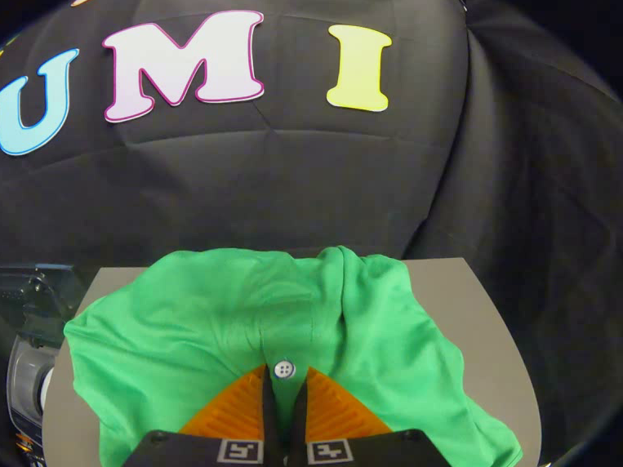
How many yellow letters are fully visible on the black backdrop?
Just one
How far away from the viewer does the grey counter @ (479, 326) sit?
The depth is 0.196 m.
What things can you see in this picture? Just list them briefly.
Green cloth, button, orange-and-black gripper, paper letters, black fabric, grey board
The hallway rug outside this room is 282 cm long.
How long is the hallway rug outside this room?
The hallway rug is 282 cm long.
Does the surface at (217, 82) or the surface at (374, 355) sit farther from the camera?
The surface at (217, 82).
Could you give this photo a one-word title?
Laundry
